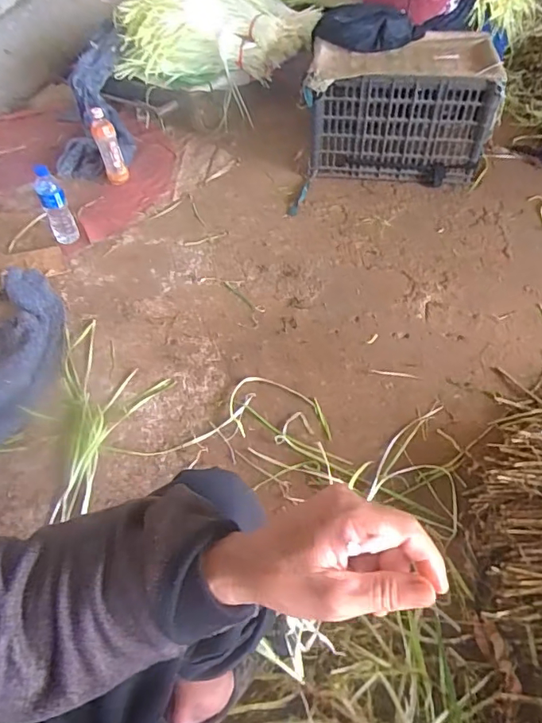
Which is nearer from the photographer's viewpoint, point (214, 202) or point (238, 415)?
point (238, 415)

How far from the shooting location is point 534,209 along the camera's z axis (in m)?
1.441

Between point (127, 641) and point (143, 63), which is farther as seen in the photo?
point (143, 63)

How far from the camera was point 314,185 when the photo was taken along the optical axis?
1.525 metres

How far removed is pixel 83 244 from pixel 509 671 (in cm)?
136.0

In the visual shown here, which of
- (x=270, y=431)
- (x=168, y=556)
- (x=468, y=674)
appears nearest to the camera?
(x=168, y=556)

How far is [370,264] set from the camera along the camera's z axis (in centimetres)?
128.9

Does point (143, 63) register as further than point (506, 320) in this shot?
Yes

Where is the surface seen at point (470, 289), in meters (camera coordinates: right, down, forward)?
(0.496, -0.179, 1.225)

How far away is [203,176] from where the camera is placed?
157.9 centimetres

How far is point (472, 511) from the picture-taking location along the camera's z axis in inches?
33.19

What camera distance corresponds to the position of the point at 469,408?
0.991 meters

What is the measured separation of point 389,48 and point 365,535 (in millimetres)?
1601

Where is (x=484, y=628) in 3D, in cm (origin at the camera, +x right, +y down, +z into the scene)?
(31.5, 39.5, 72.5)

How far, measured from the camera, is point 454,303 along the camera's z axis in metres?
1.192

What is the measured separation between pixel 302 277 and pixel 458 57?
2.745 ft

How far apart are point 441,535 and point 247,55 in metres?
1.583

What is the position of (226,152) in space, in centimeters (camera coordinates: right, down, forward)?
(-15.1, -70.2, 165.4)

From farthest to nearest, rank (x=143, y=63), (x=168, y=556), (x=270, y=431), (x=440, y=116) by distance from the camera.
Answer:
(x=143, y=63), (x=440, y=116), (x=270, y=431), (x=168, y=556)

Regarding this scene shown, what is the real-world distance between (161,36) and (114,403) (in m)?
1.272

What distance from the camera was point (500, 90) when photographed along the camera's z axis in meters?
1.315

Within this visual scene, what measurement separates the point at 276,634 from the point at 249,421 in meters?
0.402

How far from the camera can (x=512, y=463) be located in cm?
84.1
